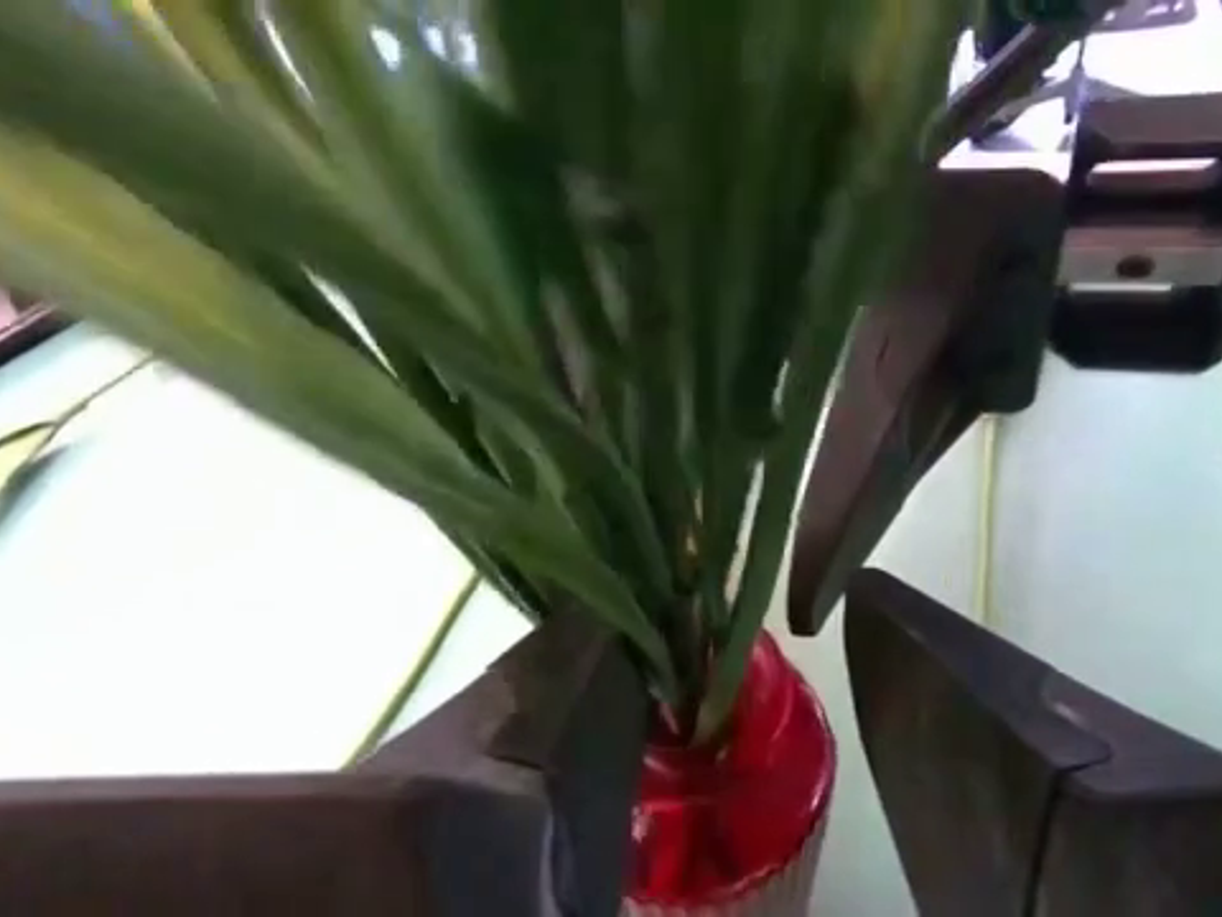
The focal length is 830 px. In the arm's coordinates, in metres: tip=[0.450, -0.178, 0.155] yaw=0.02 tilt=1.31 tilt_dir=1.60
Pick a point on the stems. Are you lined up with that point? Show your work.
Stems: pixel (688, 510)
Where the gripper would land if lowered vertically: (746, 678)
Error right in the image ~ -0.007 m
Error up in the image ~ -0.009 m (measured in the arm's xy plane; from this camera angle, the point appears above the landing spot)
Image right, in the arm's axes = (cos(yaw), sin(yaw)) = (cos(0.02), sin(0.02)) = (1.000, 0.020)
Image up, in the arm's axes = (-sin(yaw), cos(yaw)) = (-0.020, 1.000)
Move = error right * image right + error up * image up = -0.007 * (1.000, 0.020) + (-0.009) * (-0.020, 1.000) = (-0.007, -0.009) m
Target = tip + move = (0.450, -0.178) + (-0.007, -0.009) = (0.443, -0.187) m
Length of the move = sqrt((-0.007)**2 + (-0.009)**2) = 0.011 m
Lined up (within 0.02 m)? 0.011 < 0.02, so yes
